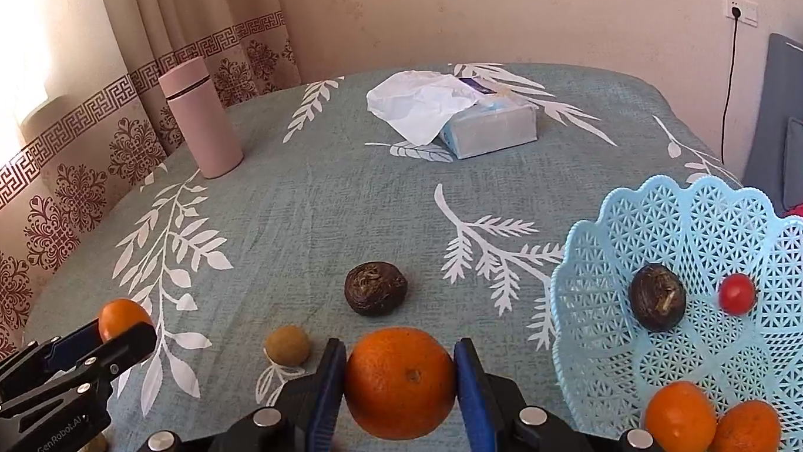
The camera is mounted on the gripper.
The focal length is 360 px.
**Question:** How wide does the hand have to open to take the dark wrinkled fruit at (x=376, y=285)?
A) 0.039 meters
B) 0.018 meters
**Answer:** A

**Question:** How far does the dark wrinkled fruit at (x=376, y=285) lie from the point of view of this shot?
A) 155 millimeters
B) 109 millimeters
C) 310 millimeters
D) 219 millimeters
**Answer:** D

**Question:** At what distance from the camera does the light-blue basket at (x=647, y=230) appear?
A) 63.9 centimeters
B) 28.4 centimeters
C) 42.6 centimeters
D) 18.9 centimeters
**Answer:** D

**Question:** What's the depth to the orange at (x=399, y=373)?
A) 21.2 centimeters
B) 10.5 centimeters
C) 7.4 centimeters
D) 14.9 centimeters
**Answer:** B

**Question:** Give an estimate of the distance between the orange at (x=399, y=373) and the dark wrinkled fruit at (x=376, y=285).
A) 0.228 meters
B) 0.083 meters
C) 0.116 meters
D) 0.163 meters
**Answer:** C

